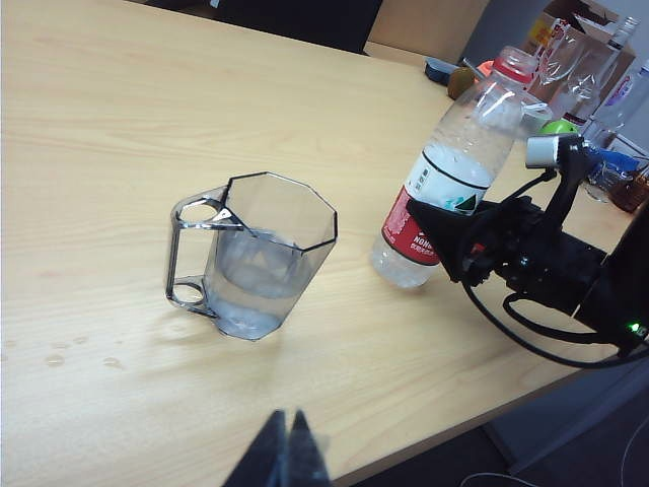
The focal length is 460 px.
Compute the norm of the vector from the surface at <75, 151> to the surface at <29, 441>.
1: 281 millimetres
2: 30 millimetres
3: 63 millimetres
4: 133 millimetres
1
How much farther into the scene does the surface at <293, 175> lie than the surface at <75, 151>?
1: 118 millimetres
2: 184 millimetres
1
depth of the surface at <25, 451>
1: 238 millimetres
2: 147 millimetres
1
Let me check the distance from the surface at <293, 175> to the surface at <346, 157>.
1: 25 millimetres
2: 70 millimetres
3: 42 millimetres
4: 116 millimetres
4
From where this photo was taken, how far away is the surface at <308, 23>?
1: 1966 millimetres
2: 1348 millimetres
2
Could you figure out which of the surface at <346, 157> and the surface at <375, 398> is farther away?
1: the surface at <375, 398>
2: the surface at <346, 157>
2
